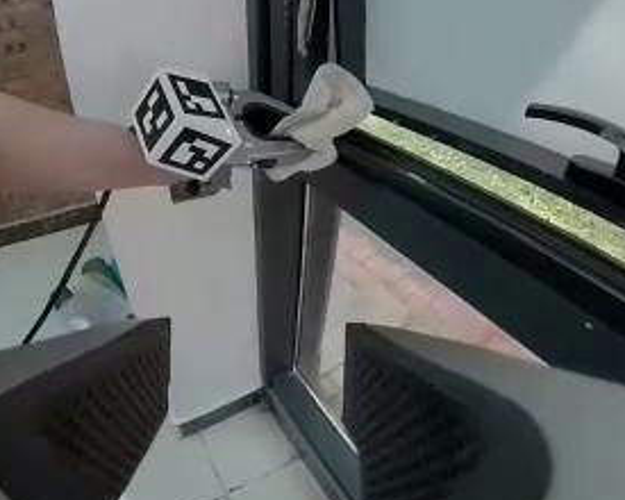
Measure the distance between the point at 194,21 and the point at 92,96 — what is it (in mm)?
178

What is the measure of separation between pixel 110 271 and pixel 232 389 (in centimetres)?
71.8

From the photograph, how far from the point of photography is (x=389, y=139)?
37.4 cm

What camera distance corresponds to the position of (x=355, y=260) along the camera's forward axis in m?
1.70

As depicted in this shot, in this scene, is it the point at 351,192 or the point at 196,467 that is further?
the point at 196,467

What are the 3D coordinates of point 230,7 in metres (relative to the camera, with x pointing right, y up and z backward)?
(-0.106, 0.326, -0.381)

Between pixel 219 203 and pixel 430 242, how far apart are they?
1.217 feet

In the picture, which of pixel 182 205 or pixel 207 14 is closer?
pixel 207 14

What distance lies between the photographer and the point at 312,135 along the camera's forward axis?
0.35m

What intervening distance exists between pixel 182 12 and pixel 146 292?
0.50 metres

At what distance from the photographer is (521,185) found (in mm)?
318

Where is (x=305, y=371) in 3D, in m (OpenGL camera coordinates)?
(-0.015, -0.358, -1.032)

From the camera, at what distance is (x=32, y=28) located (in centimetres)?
94.4

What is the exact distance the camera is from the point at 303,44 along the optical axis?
406 mm

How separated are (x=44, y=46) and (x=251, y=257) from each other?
1.36 meters

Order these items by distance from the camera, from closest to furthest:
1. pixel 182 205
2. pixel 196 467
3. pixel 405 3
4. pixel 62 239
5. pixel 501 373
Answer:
pixel 501 373 < pixel 405 3 < pixel 182 205 < pixel 196 467 < pixel 62 239

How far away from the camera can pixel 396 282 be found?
1.60 m

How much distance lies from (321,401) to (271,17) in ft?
2.98

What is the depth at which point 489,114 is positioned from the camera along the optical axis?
1.177 feet

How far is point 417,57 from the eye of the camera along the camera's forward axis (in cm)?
39.3

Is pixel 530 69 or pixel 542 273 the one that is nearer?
pixel 542 273

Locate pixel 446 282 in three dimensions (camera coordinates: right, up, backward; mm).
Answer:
(129, -35, -337)

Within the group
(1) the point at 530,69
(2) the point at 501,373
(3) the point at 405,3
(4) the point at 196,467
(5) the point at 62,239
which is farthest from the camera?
(5) the point at 62,239
